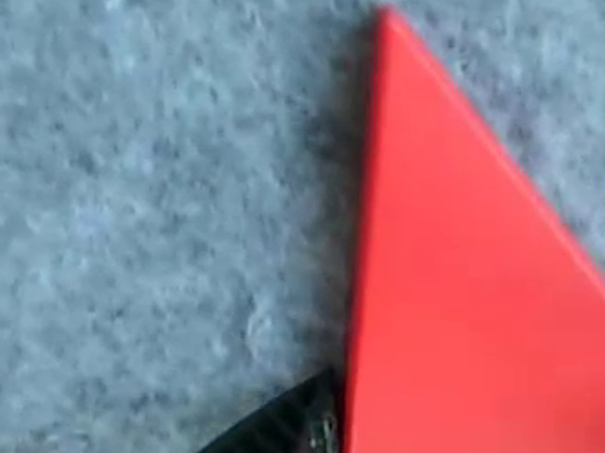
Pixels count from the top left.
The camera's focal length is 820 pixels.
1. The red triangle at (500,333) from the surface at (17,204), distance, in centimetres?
The estimated distance from the surface at (17,204) to the red triangle at (500,333) is 6.3cm.
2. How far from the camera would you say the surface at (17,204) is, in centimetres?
The surface at (17,204) is at a depth of 10.5cm.
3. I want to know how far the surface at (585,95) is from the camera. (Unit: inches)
In camera coordinates, the surface at (585,95) has a depth of 3.8in.
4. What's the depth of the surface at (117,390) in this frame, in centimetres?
From where the picture was taken, the surface at (117,390) is about 11.3cm away.
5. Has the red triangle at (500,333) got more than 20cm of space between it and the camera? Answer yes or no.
no
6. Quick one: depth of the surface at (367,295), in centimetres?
Along the camera's viewing axis, the surface at (367,295) is 10.5cm out.
